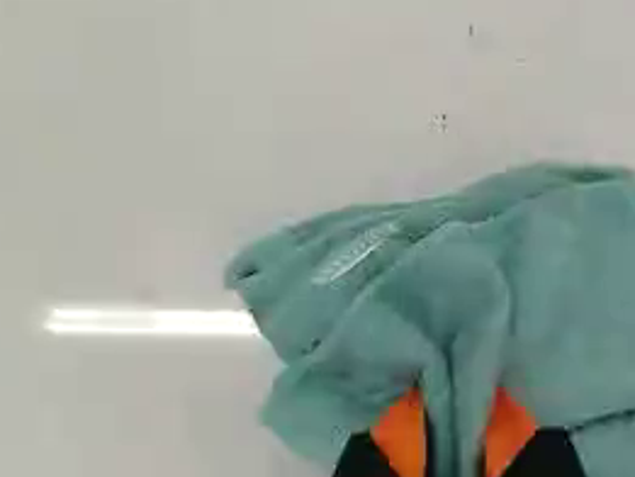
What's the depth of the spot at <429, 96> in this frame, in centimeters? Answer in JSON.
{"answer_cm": 29.3}
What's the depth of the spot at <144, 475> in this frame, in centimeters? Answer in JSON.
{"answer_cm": 26.7}
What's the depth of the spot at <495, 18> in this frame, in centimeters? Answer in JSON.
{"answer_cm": 29.9}
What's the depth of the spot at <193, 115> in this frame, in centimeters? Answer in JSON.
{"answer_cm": 31.8}
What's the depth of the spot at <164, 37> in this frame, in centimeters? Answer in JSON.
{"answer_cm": 33.6}
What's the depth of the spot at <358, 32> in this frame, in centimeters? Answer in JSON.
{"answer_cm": 31.3}
